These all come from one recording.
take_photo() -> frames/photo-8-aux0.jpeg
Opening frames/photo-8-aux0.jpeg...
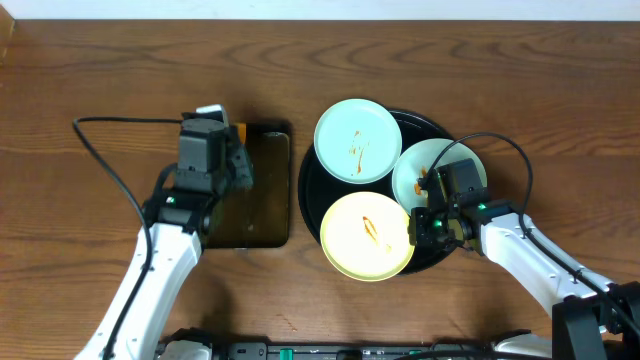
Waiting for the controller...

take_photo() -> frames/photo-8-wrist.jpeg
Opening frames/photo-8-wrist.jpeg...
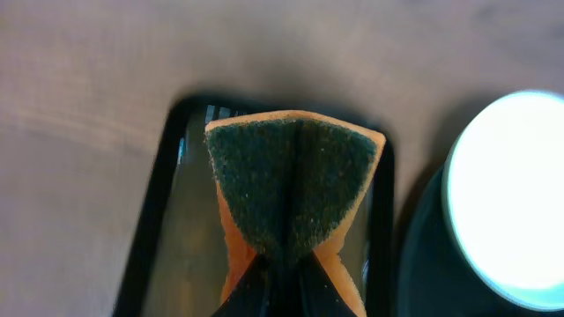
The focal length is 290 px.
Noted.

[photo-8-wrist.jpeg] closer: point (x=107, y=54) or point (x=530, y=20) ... Point (x=107, y=54)
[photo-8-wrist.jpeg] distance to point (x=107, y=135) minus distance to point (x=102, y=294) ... 3.5 cm
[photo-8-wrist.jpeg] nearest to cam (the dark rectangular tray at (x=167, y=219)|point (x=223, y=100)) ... The dark rectangular tray at (x=167, y=219)
